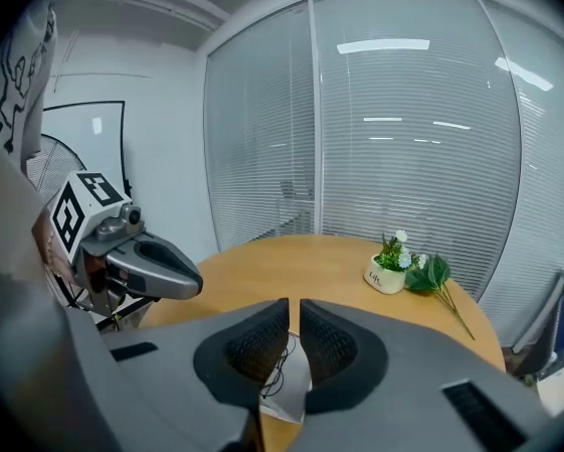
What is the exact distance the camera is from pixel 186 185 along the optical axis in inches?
52.11

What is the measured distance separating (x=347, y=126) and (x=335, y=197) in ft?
1.347

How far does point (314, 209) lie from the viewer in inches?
36.42

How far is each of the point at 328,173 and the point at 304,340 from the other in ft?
2.827

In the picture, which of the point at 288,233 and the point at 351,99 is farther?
the point at 288,233

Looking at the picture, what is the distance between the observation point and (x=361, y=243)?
0.735 metres

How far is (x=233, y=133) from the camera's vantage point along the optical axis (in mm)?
1117

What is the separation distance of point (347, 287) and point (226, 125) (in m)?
1.444

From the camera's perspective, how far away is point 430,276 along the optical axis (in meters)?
0.342

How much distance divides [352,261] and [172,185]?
5.087 feet

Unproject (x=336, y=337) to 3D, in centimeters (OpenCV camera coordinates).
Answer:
(2.7, 5.7, 6.5)

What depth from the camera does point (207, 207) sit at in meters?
1.481

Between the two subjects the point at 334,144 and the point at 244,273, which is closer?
the point at 244,273

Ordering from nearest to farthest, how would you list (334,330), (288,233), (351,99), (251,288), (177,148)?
(334,330), (251,288), (351,99), (288,233), (177,148)

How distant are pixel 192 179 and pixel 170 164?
254 mm

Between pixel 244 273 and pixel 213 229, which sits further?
pixel 213 229

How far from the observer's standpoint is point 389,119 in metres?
0.568

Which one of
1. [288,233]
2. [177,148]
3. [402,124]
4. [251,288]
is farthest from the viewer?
[177,148]

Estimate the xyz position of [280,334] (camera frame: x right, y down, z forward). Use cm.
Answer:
(-0.2, 7.4, 9.2)

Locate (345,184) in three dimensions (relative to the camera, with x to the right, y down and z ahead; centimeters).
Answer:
(35.3, -23.1, 78.9)

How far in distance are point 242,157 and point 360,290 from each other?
116.5 cm

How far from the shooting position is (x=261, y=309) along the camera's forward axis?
89mm

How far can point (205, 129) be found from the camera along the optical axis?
129.4cm
